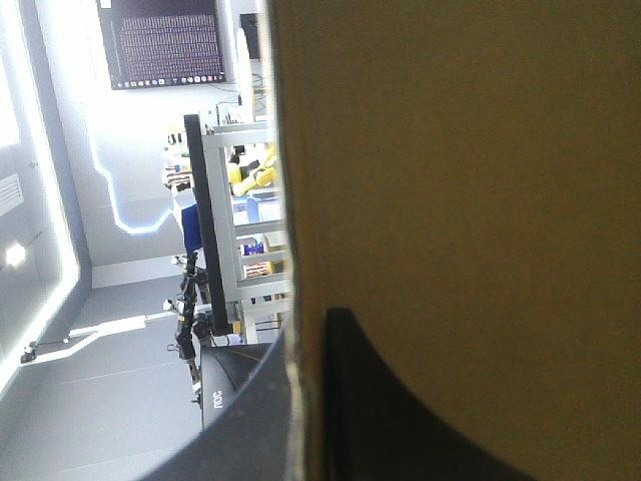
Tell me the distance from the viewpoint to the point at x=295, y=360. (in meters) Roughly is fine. Approx. 0.1 m.
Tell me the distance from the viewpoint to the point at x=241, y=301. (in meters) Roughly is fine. Approx. 1.9 m.
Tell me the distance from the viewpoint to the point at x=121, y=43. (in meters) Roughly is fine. Approx. 5.0 m.
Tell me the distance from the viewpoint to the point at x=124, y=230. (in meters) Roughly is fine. Approx. 5.4 m.
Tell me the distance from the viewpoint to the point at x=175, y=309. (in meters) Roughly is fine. Approx. 2.0 m.
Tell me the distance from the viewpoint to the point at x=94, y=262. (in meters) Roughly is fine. Approx. 5.4 m.
